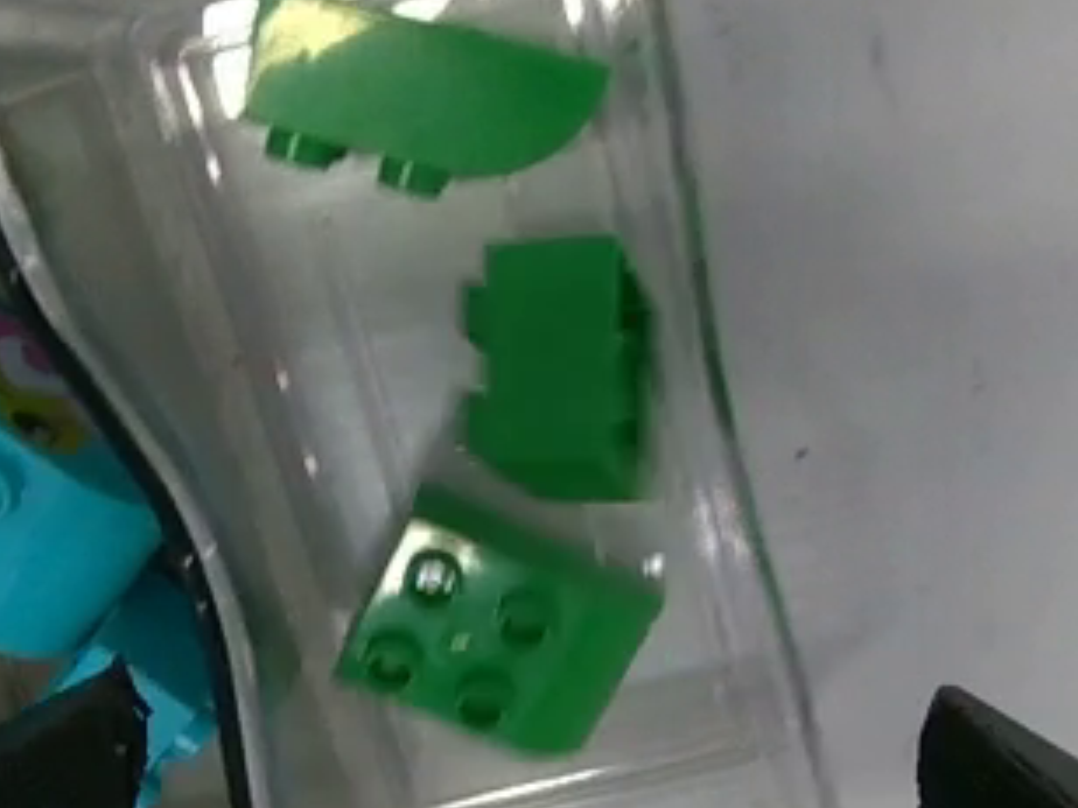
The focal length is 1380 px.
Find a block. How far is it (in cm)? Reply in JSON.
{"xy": [565, 369], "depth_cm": 20.1}
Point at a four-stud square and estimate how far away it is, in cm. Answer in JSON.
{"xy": [495, 624], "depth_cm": 22.2}
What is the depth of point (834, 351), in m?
0.23
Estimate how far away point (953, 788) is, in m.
0.13
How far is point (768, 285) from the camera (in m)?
0.23
